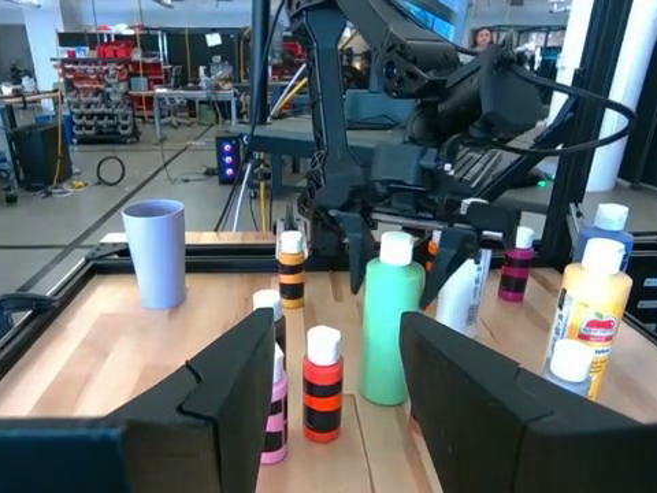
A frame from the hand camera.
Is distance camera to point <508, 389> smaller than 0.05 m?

No

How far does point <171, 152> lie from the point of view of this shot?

5059 mm

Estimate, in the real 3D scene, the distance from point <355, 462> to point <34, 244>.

3104 mm

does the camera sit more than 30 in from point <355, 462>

No

